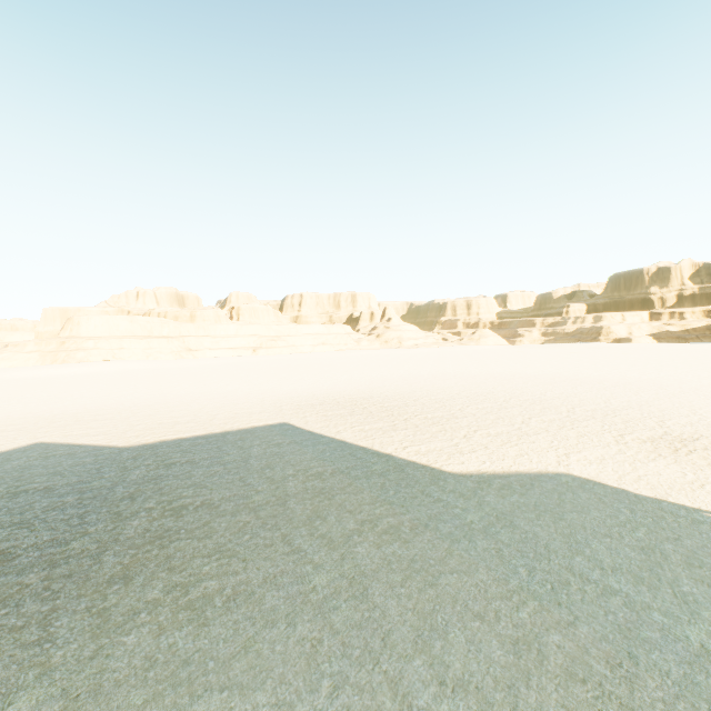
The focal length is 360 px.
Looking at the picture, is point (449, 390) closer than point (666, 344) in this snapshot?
Yes

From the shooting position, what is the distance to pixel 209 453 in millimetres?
12859

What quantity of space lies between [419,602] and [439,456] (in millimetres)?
6746

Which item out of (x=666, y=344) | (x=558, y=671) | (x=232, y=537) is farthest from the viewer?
(x=666, y=344)

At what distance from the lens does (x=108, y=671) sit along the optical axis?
174 inches

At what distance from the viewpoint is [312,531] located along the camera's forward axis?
7469 millimetres

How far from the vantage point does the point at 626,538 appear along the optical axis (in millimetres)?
6891

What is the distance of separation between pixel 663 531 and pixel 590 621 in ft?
11.7

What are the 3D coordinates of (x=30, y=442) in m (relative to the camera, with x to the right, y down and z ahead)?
(-13.79, 3.70, 15.09)

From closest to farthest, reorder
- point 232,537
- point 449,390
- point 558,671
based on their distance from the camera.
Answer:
point 558,671 → point 232,537 → point 449,390

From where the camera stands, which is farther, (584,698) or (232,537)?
(232,537)

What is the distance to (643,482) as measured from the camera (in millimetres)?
9344

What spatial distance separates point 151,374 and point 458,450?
1759 inches

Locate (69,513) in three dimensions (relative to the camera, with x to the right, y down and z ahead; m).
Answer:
(-6.92, 3.83, 8.59)

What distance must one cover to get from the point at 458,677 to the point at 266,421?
47.9 ft

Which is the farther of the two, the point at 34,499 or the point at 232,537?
the point at 34,499

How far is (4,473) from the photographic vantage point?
11.5 metres

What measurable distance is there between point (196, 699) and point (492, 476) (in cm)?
832

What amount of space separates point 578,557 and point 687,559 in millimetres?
1812

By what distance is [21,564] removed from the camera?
6633 mm

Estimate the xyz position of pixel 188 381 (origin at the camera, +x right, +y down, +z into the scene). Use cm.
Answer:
(-1724, 269, 3666)

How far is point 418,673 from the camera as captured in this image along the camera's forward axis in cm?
426

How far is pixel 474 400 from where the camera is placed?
21.5 meters
